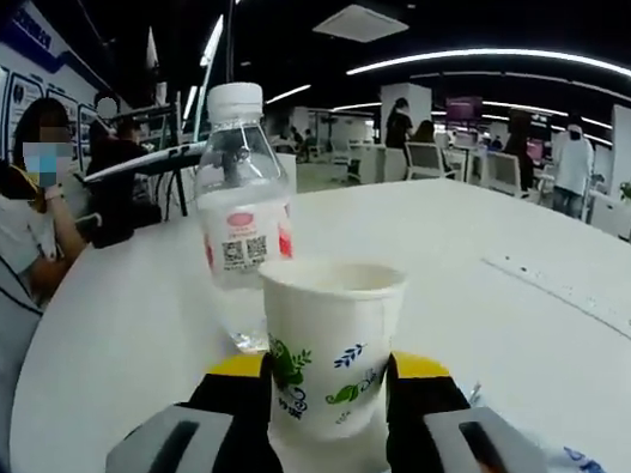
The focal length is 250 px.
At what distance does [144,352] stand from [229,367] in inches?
5.40

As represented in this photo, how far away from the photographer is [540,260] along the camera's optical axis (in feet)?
0.879

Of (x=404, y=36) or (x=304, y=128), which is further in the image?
(x=304, y=128)

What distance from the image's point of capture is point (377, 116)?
506.9 centimetres

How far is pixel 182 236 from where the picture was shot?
395 mm

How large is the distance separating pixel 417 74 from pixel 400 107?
2.695 meters

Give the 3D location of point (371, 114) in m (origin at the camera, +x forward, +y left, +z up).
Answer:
(5.066, -1.225, 2.726)

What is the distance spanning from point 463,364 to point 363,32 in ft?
12.273

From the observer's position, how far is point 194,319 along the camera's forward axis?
20.3 cm

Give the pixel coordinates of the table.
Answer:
(554, 347)

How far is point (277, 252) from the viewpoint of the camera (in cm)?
14.3

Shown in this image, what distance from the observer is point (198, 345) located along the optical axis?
0.569 ft

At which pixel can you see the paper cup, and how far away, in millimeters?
[332,341], 88 millimeters

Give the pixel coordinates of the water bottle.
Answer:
[246, 222]

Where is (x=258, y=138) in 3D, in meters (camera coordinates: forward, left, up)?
(0.132, 0.032, 0.055)

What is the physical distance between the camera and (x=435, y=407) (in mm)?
59

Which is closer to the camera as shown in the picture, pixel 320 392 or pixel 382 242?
pixel 320 392

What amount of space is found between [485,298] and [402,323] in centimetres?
10.3

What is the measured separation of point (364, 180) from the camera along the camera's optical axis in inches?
165.37

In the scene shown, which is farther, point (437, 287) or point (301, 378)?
point (437, 287)
